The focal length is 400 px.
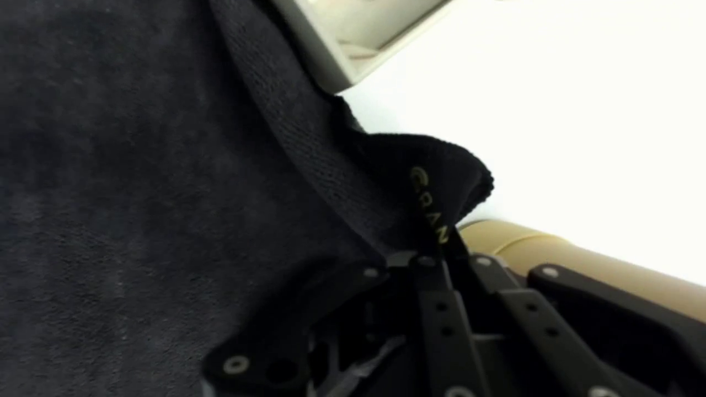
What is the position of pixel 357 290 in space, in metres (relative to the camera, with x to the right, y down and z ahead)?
(0.001, 0.025, 0.111)

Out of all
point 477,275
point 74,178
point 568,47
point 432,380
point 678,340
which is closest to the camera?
point 432,380

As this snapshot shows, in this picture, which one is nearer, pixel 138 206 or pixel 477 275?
pixel 477 275

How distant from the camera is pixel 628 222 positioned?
31.7cm

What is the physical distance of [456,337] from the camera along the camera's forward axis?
0.284ft

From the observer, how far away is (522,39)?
0.265 metres

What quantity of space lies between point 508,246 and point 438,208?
10.1 cm

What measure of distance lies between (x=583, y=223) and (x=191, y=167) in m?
0.274

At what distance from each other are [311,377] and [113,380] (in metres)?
0.141

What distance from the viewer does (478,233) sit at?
25.5 cm

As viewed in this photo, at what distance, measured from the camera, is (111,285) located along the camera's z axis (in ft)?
0.590

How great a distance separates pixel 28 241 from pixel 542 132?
0.970 ft

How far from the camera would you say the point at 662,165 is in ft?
1.043

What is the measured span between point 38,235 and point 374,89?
180mm

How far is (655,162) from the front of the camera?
31.5cm

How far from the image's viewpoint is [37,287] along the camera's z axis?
174 mm

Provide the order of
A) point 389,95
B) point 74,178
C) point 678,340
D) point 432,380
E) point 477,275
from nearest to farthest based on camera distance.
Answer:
1. point 432,380
2. point 678,340
3. point 477,275
4. point 74,178
5. point 389,95

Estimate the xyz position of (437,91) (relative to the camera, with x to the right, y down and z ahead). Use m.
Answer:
(0.051, -0.068, 0.252)

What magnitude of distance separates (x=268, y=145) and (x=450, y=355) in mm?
131

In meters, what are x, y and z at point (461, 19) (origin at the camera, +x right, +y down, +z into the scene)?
(0.066, -0.112, 0.250)

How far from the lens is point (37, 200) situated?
17.0 centimetres

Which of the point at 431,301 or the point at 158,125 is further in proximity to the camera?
the point at 158,125

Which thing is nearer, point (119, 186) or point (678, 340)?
point (678, 340)
